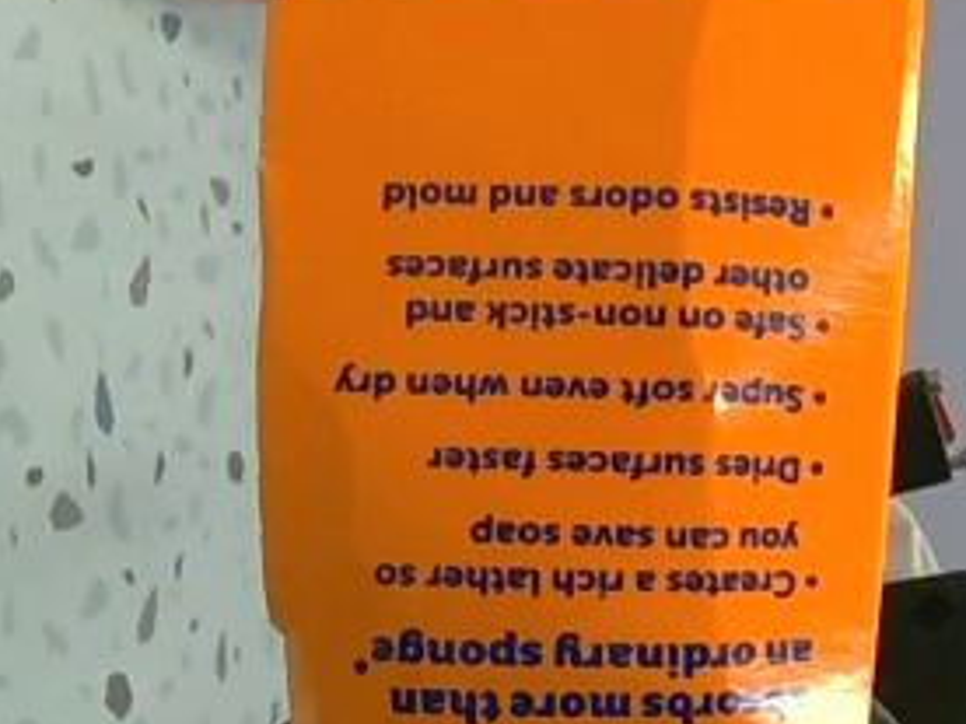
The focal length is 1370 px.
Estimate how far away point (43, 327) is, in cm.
41.5
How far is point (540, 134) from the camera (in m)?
0.091
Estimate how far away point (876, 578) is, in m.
0.097
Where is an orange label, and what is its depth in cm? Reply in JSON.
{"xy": [582, 197], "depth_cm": 9.1}
